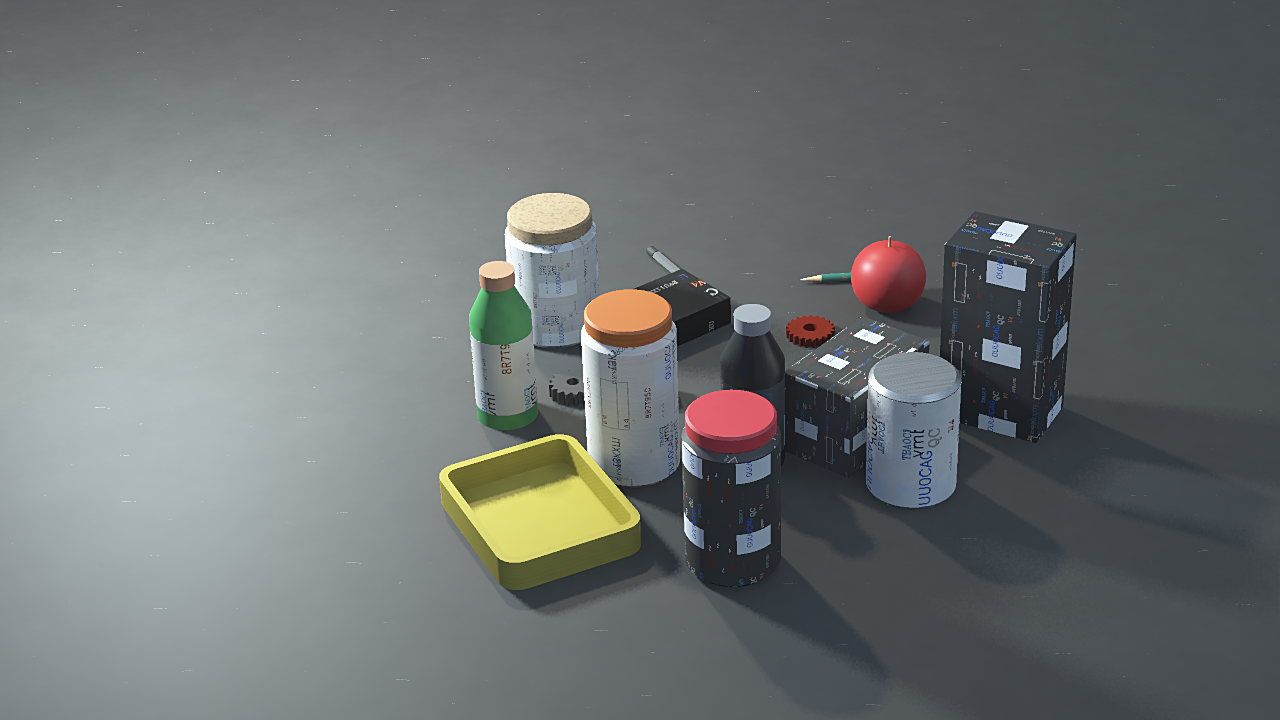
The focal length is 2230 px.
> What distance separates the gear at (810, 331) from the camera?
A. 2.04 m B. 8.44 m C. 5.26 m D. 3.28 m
A
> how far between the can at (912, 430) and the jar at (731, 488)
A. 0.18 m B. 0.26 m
A
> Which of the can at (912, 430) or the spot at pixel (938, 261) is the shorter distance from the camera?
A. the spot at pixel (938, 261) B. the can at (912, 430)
B
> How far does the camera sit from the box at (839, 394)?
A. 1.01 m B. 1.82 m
B
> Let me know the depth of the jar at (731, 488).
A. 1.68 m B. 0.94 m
A
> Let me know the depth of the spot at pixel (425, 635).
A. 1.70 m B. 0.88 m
A
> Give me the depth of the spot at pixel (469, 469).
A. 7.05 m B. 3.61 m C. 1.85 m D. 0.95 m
C
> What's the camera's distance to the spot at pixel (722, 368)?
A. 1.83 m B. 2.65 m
A
